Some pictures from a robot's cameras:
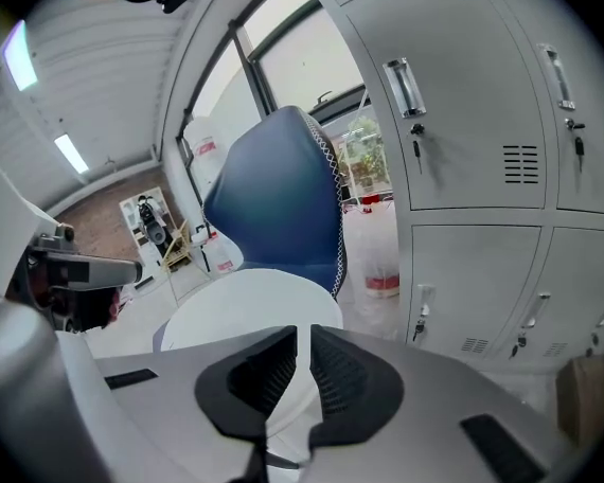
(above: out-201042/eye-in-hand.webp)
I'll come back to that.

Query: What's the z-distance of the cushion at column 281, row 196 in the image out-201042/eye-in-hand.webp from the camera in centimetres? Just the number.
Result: 34.5
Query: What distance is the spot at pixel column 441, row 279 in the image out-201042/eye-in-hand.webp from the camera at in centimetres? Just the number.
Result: 28.3
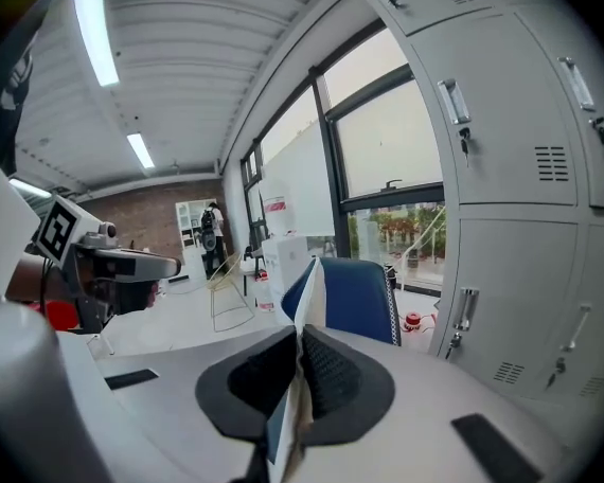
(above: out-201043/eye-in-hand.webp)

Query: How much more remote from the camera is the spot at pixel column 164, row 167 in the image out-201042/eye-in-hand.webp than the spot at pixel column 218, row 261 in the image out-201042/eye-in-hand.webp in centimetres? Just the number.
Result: 158.9
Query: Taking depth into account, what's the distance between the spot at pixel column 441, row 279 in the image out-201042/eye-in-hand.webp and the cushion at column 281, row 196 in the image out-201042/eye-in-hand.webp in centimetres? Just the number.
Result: 40.0
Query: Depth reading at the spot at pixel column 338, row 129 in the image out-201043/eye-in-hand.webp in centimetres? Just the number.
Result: 130.3
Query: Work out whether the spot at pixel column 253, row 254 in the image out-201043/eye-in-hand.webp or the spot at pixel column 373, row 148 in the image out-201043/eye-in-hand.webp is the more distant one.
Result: spot at pixel column 253, row 254 in the image out-201043/eye-in-hand.webp
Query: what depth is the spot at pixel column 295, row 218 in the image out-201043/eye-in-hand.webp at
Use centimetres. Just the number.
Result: 133.3
